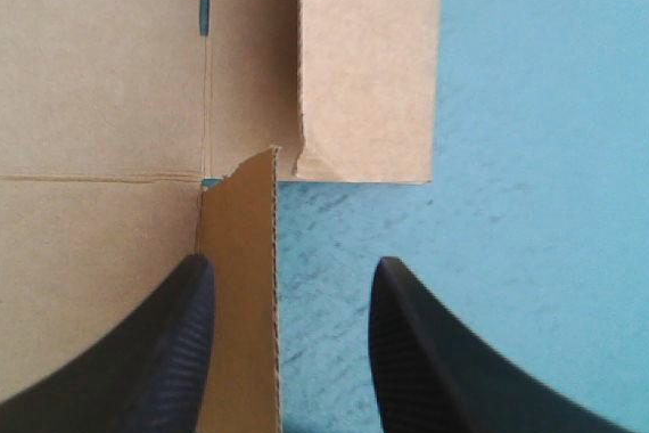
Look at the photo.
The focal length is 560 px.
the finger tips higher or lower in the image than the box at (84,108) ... lower
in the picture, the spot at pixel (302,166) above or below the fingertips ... above
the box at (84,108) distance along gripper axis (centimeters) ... 11.8
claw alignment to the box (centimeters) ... 8.4 to the left and 0.7 up
